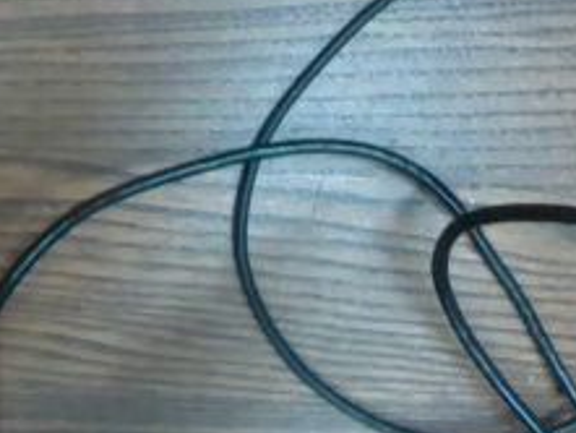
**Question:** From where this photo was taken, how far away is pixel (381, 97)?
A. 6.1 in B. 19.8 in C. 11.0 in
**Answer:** C

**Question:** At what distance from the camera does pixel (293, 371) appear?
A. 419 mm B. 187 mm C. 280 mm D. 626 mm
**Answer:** C

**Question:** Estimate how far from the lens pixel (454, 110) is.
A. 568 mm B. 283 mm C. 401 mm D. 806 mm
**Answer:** B

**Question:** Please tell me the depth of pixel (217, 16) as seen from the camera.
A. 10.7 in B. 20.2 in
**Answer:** A

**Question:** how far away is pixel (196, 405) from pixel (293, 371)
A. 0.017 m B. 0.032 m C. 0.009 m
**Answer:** B

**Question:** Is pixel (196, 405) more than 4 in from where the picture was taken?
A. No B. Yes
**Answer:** B

